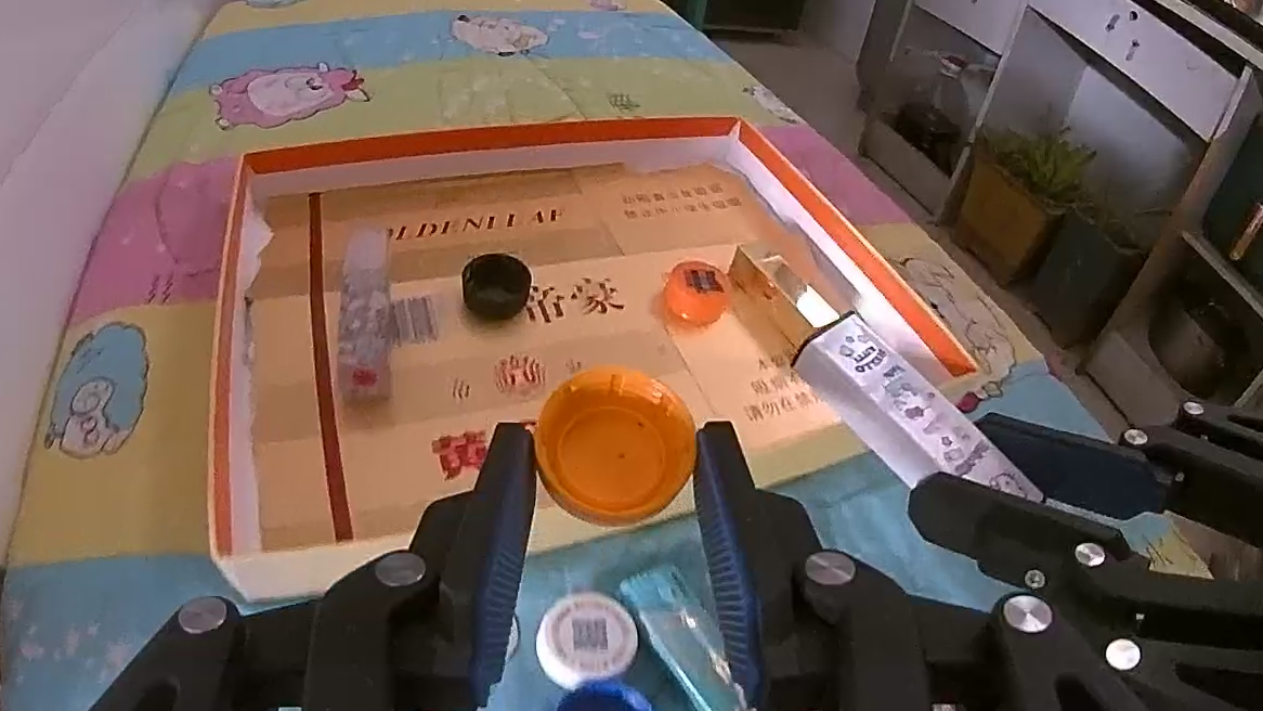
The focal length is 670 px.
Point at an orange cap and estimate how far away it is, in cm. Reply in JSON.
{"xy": [615, 439], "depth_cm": 12.3}
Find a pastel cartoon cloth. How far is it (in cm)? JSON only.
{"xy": [111, 542], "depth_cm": 16.9}
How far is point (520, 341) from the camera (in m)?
0.278
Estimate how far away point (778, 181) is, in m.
0.384
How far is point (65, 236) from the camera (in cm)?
25.5
